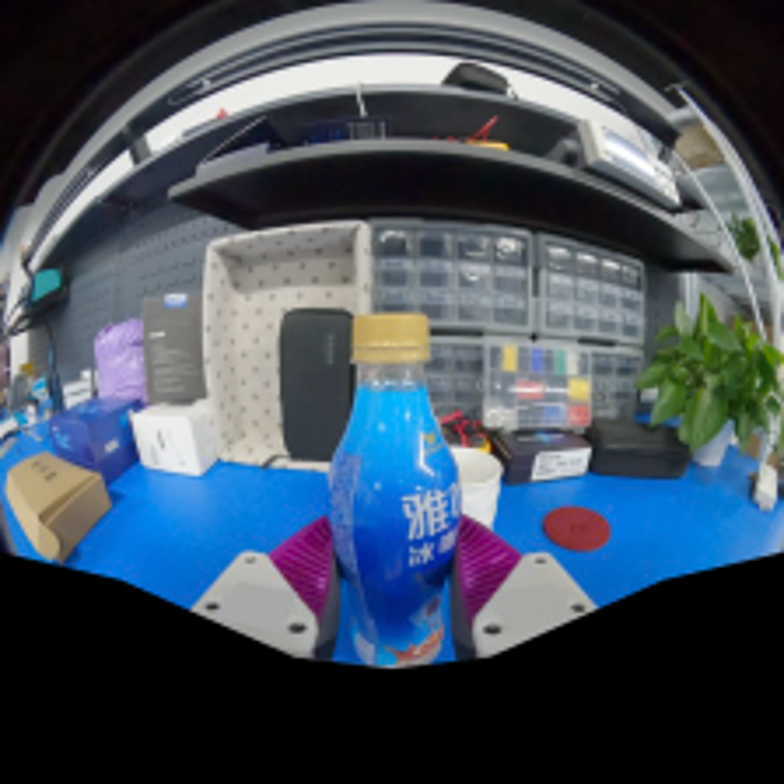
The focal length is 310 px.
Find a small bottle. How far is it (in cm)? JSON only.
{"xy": [393, 474], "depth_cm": 9.2}
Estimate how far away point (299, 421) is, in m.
0.421
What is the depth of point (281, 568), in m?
0.087
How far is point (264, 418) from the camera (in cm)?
49.8
